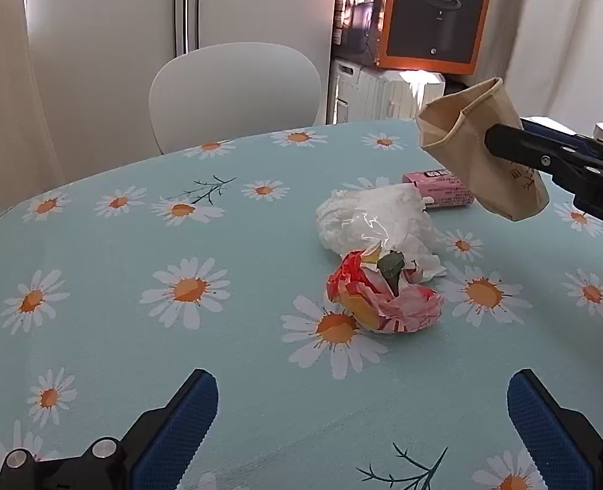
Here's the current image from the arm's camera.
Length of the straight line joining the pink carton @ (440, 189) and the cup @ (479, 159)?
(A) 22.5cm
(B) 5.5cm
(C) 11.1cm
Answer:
C
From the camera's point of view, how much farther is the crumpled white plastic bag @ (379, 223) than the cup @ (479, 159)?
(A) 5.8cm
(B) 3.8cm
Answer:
B
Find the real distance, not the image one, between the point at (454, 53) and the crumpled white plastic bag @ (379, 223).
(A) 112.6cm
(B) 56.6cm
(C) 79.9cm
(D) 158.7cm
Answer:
A
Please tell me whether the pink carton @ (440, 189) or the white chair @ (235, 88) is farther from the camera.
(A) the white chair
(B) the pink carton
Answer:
A
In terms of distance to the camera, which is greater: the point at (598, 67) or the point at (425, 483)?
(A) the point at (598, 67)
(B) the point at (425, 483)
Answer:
A
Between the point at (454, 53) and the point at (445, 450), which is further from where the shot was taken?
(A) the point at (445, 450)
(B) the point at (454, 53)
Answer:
B
